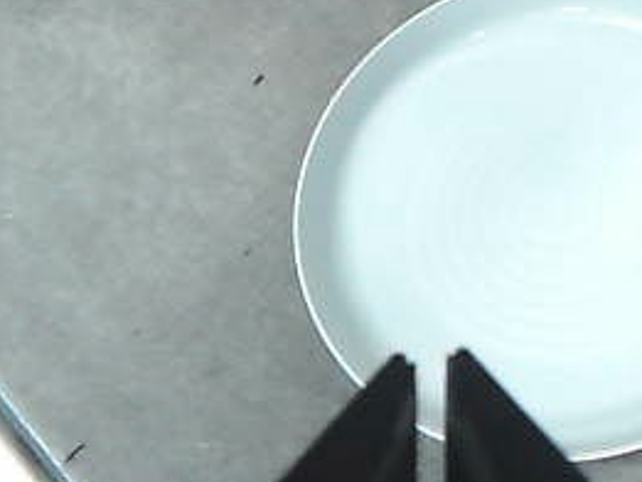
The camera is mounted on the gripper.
[INFO] depth of the point at (443, 65): 0.421 metres
[INFO] the point at (136, 163) camera range: 0.457 metres
[INFO] farther target (the point at (446, 281), the point at (30, 276)): The point at (30, 276)
[INFO] the point at (249, 254) observed depth: 0.423 metres
[INFO] camera range to the point at (264, 106): 0.448 metres
